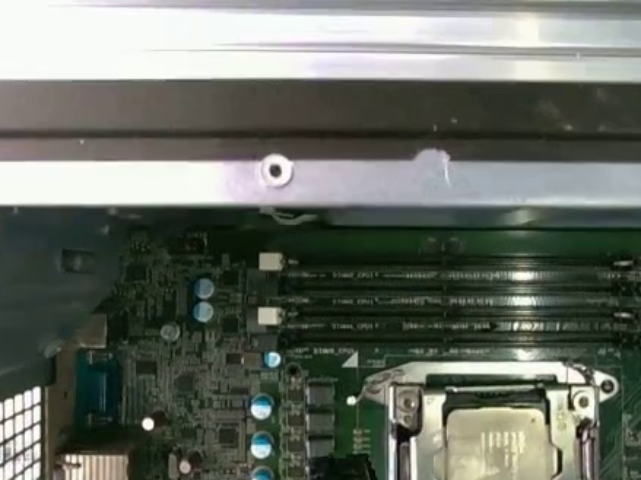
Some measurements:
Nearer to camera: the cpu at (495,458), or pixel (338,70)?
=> the cpu at (495,458)
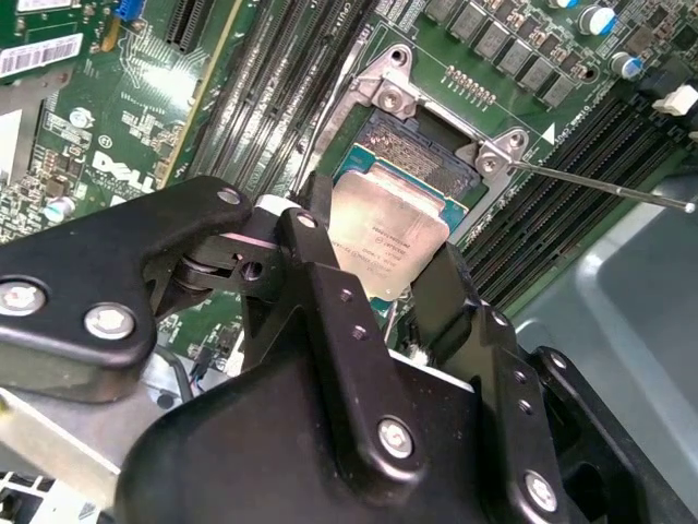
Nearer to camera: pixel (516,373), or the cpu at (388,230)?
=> pixel (516,373)
